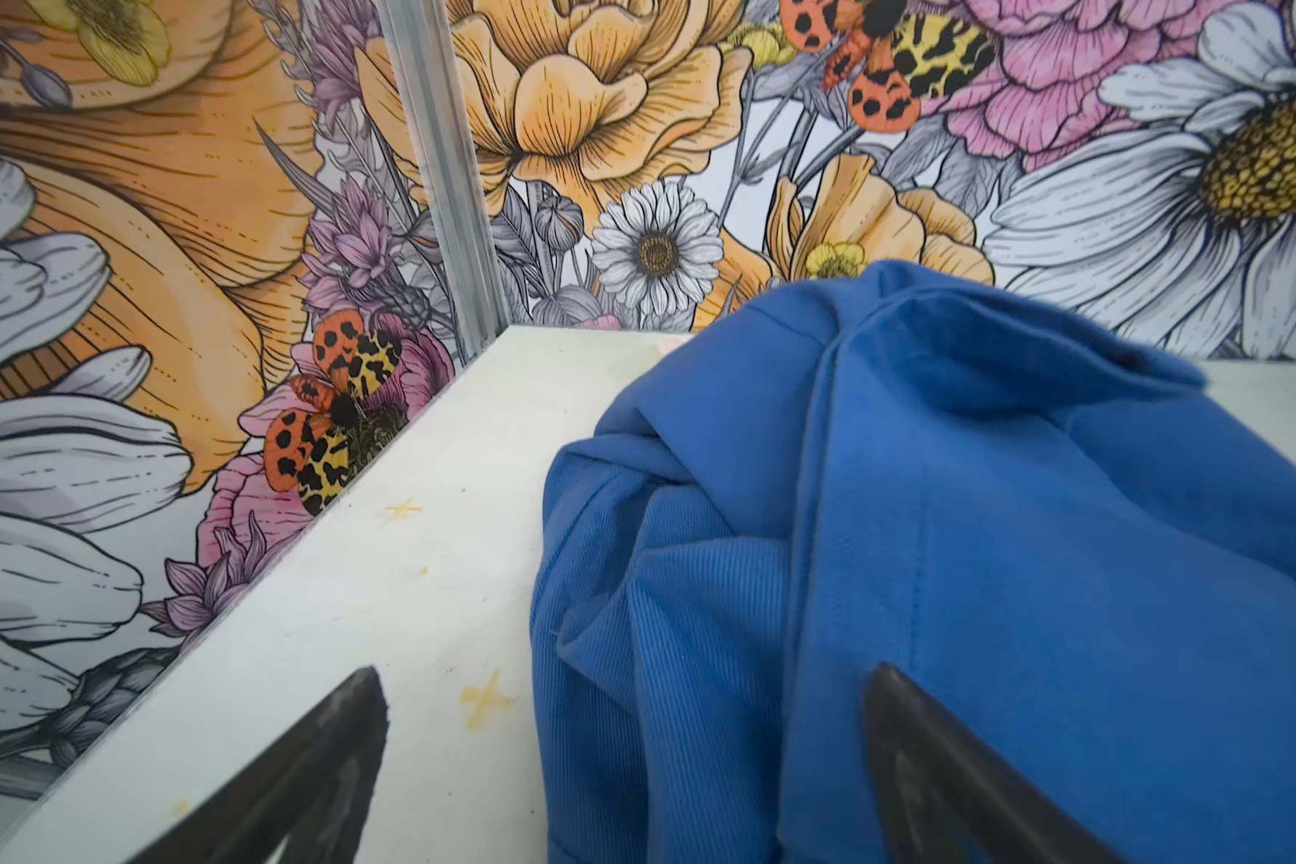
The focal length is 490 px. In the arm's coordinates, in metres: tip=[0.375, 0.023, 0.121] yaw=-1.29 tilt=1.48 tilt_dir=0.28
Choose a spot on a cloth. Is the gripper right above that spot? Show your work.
Cloth: at (907, 475)
Spot straight below the gripper: (635, 811)
Gap right in the picture: about 0.080 m
Gap up in the picture: about 0.052 m
Picture right, in the arm's axes = (cos(yaw), sin(yaw)) = (cos(-1.29), sin(-1.29)) = (0.277, -0.961)
Picture up, in the arm's axes = (-sin(yaw), cos(yaw)) = (0.961, 0.277)
Move = gap right * picture right + gap up * picture up = 0.080 * (0.277, -0.961) + 0.052 * (0.961, 0.277) = (0.072, -0.062) m
Goal = tip + move = (0.375, 0.023) + (0.072, -0.062) = (0.447, -0.039) m
Length of the move = sqrt(0.072^2 + (-0.062)^2) = 0.095 m
Lined up (within 0.02 m)? 0.095 >= 0.02, so no
